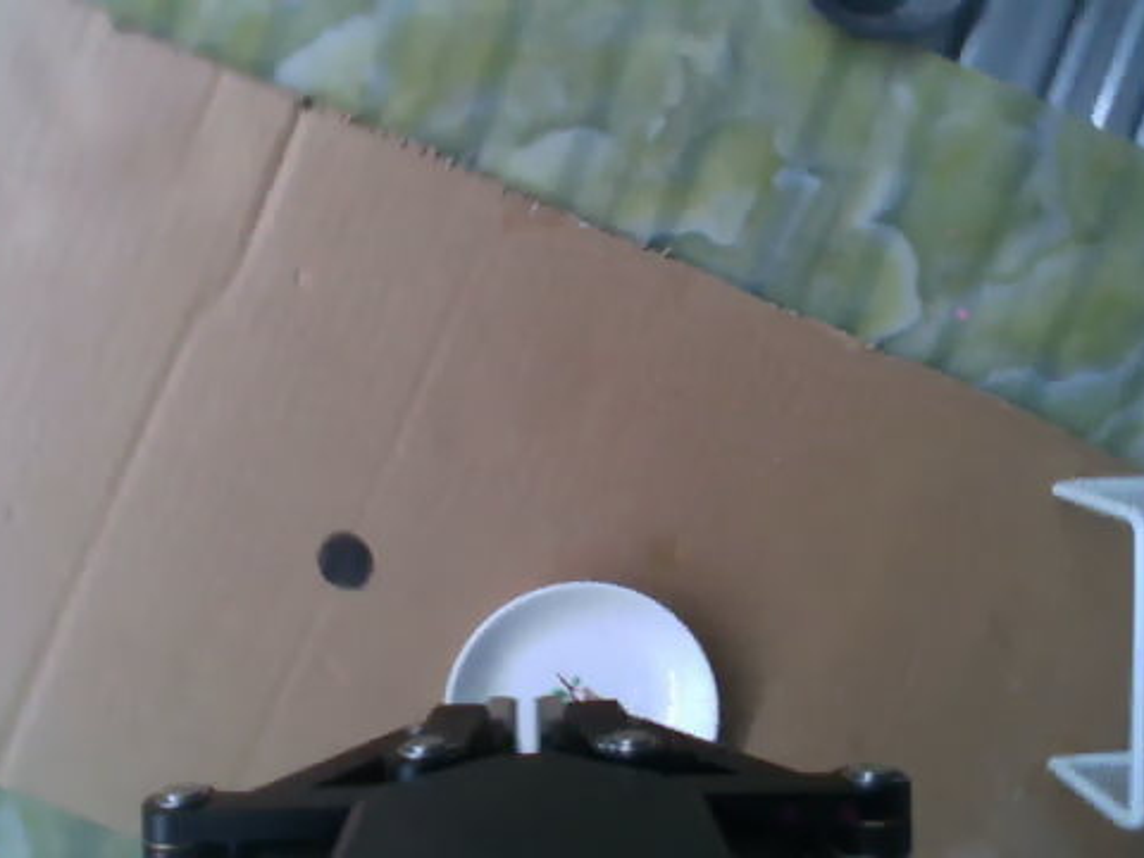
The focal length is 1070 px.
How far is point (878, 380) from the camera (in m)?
0.408
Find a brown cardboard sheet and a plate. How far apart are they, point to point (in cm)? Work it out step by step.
Brown cardboard sheet: at (184, 334), depth: about 39.3 cm
Plate: at (580, 642), depth: about 40.4 cm
Offset in the image plane: about 18.4 cm
Depth offset = 40.4 - 39.3 = 1.1 cm
Total distance = sqrt(offset in the image plane^2 + depth offset^2) = sqrt(18.4^2 + 1.1^2) = 18.4 cm
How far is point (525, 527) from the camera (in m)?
0.406
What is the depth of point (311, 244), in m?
0.391
